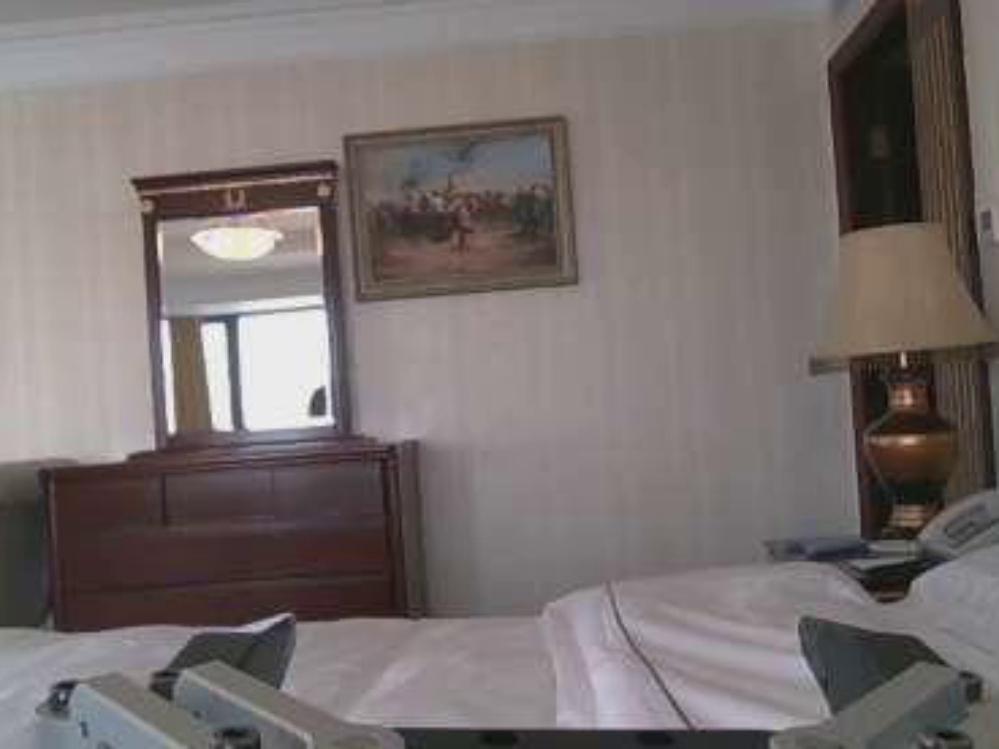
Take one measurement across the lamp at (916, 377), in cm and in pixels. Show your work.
Real size ≈ 57.0 cm
Edge pixels: (856, 232), (953, 465)
Size in pixels = √((953 − 856)² + (465 − 232)²) = 252 px
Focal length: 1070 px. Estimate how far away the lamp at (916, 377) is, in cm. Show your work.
Depth = focal length × real size ÷ size in pixels = 1070 × 57.0 ÷ 252 = 242.0 cm
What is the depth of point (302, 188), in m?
3.729
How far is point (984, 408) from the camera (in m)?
2.540
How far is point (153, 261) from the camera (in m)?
3.757
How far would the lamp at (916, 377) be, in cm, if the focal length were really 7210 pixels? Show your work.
Depth = focal length × real size ÷ size in pixels = 7210 × 57.0 ÷ 252 = 1630.8 cm
